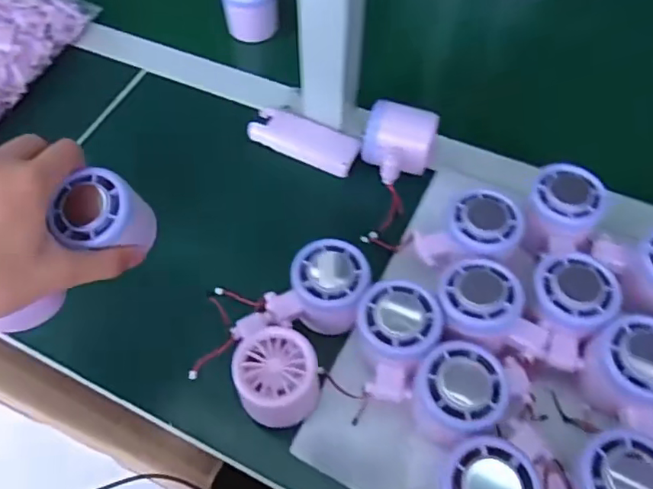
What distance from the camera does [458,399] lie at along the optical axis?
1.170ft

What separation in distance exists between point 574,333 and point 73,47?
1.820 feet

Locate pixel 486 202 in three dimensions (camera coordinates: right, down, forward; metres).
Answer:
(0.117, -0.031, 0.427)

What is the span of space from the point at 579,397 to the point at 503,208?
0.464 ft

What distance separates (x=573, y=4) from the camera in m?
0.79

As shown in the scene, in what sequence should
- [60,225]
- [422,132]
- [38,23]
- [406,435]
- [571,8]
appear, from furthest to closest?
1. [571,8]
2. [38,23]
3. [422,132]
4. [406,435]
5. [60,225]

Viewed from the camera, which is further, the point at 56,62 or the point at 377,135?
the point at 56,62

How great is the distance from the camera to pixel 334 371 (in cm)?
41.5

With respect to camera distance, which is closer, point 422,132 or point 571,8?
point 422,132

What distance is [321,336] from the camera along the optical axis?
1.440ft

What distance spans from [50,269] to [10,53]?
0.34 m

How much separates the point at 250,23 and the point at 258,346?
0.39 meters

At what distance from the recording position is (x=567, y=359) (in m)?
0.39

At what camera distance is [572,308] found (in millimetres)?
389

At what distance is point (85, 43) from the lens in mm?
604

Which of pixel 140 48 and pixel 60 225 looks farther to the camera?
pixel 140 48

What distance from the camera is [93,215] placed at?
35.0 cm

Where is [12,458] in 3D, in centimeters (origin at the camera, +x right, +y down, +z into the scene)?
(-29.6, 20.2, 52.9)

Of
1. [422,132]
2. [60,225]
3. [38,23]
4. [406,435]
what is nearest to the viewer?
[60,225]

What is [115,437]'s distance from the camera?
504 mm

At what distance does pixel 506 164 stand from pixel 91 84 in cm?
42.9

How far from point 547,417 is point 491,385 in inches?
2.76

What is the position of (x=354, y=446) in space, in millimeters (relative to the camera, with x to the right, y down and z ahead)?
(18, 137, 393)
